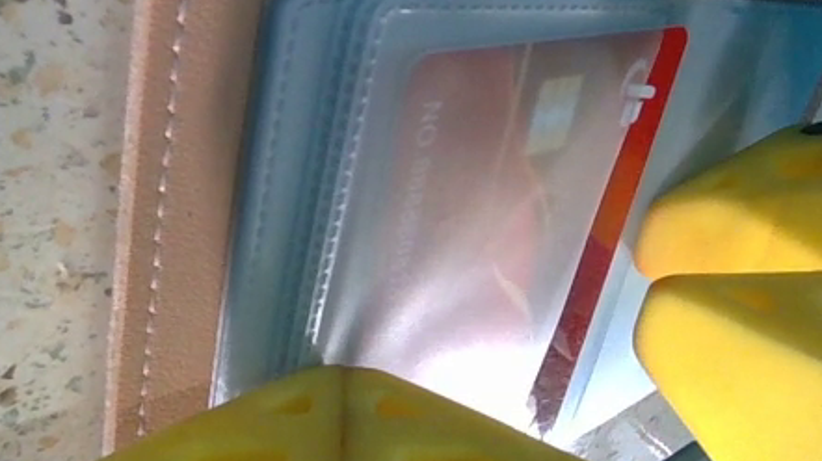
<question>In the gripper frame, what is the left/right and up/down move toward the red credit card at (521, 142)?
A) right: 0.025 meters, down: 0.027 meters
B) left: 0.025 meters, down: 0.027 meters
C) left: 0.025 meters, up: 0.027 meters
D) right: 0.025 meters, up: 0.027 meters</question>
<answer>D)</answer>
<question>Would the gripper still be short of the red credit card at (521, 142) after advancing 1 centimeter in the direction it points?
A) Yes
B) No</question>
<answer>A)</answer>
